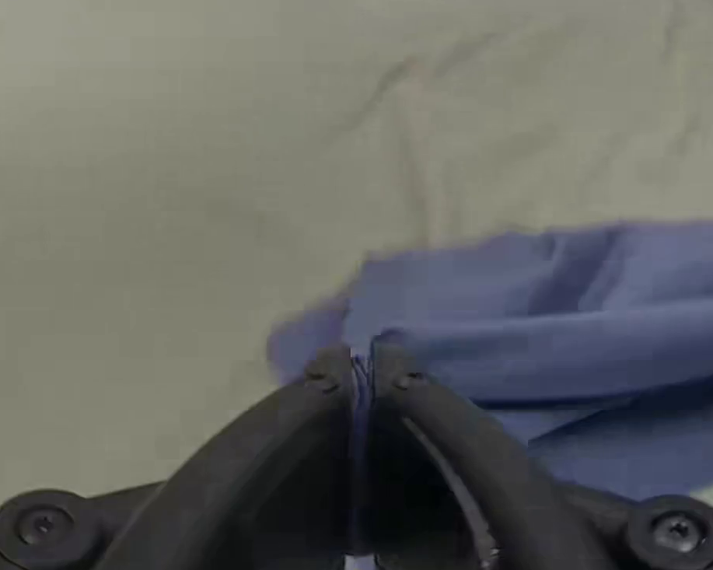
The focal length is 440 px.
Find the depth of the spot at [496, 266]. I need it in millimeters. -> Roughly 218 millimeters.
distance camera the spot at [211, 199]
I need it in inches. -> That's 10.3 inches.
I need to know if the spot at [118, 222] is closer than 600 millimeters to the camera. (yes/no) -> Yes
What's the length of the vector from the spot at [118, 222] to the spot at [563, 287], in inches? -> Roughly 10.0 inches in a straight line.
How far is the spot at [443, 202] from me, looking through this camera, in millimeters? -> I'd estimate 261 millimeters.
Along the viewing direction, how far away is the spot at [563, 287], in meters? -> 0.203 meters, roughly.
